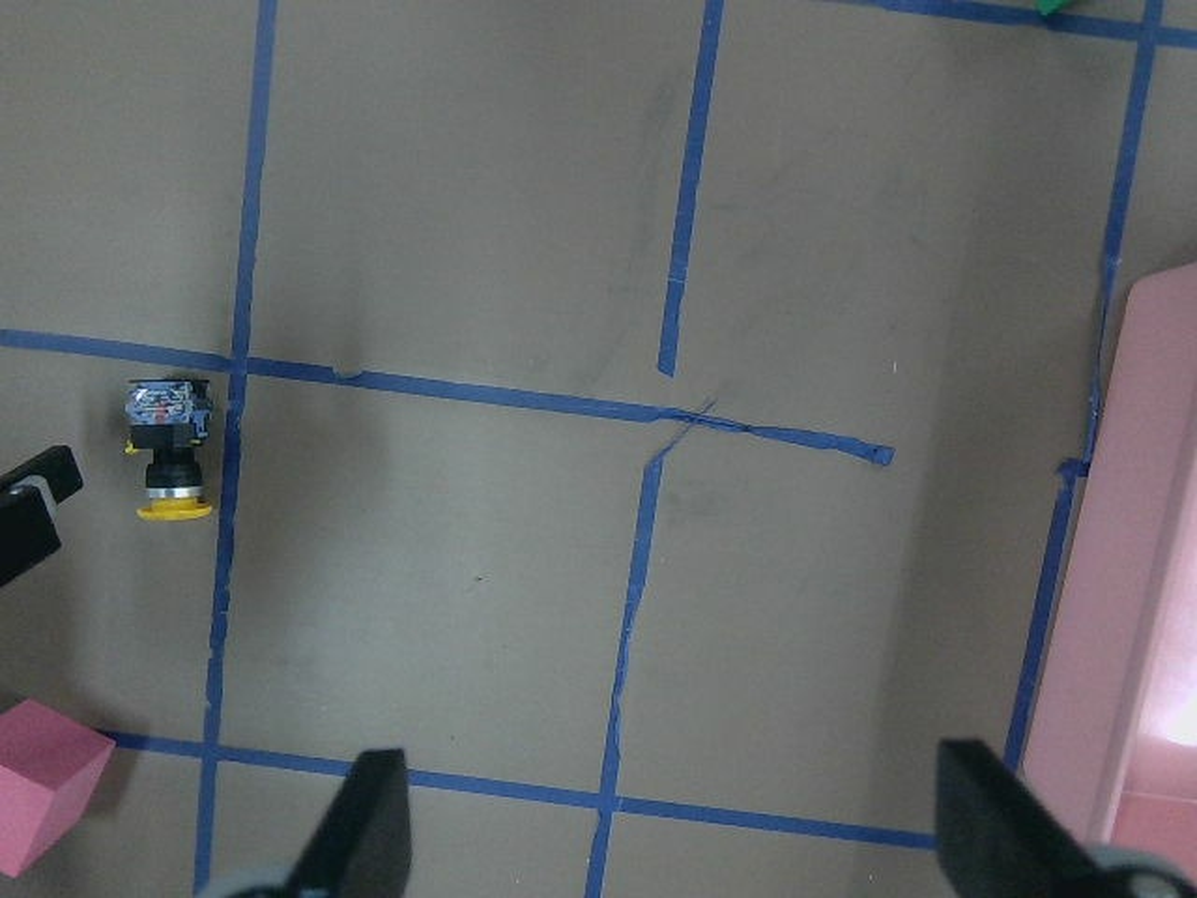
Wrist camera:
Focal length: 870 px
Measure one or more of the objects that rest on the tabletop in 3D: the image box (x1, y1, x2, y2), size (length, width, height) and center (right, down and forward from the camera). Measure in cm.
black and yellow device: [125, 380, 213, 522], [7.8, 4.1, 3.0], [-23.7, 0.0, 49.0] cm

